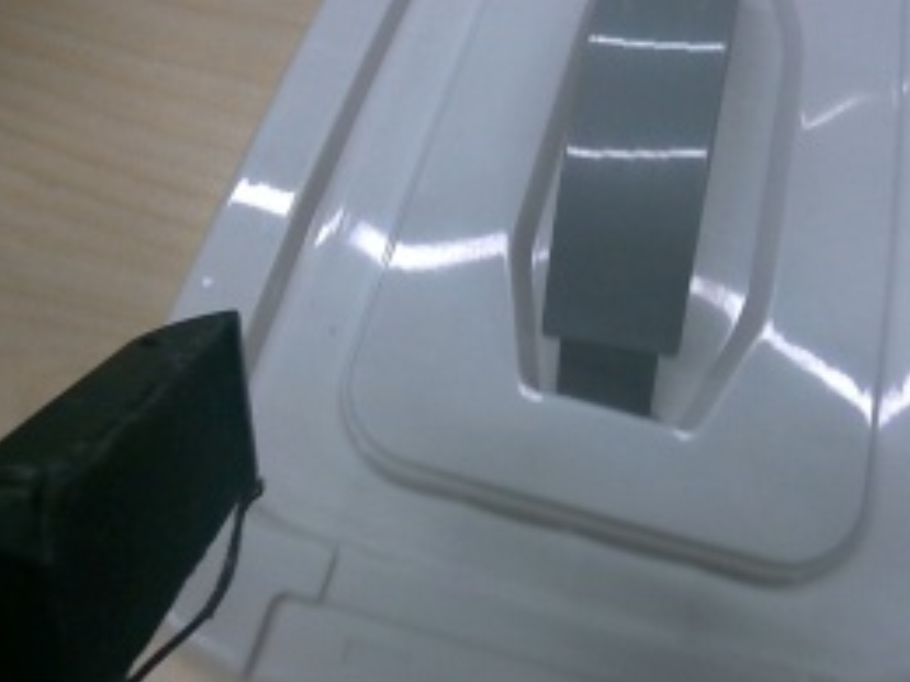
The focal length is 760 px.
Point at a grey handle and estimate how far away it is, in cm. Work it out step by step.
Location: (652, 155)
Opposite edges: (564, 151), (709, 176)
Apparent span = sqrt((709 - 564)^2 + (176 - 151)^2) = 147 px
Physical span ≈ 2.5 cm
Depth = focal length * physical span / apparent span = 760 * 2.5 / 147 = 12.9 cm
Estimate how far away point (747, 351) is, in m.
0.157
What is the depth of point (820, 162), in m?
0.176
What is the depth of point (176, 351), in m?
0.077
